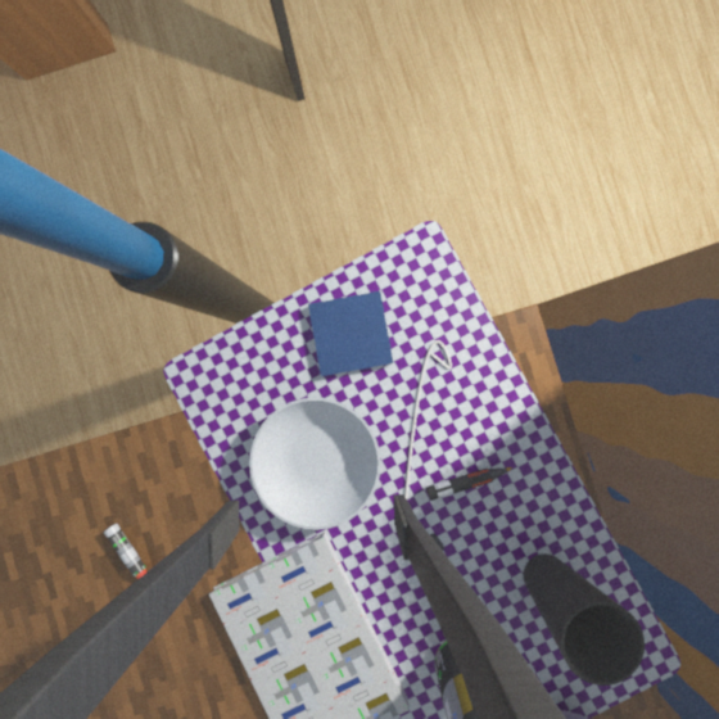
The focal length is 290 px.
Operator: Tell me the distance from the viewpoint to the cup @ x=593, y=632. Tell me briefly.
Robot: Approximately 31.3 cm.
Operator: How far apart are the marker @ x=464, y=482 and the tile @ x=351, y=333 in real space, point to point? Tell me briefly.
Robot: Approximately 22.8 cm.
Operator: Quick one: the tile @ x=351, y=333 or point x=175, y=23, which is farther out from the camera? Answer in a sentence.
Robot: My answer is point x=175, y=23.
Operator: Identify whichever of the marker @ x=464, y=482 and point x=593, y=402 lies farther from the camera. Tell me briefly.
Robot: Point x=593, y=402, I'd say.
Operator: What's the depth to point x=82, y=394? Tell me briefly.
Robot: Somewhere near 126.0 cm.
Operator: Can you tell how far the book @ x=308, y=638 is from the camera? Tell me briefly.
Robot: Maybe 35.7 cm.
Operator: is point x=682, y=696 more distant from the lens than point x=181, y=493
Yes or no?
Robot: yes
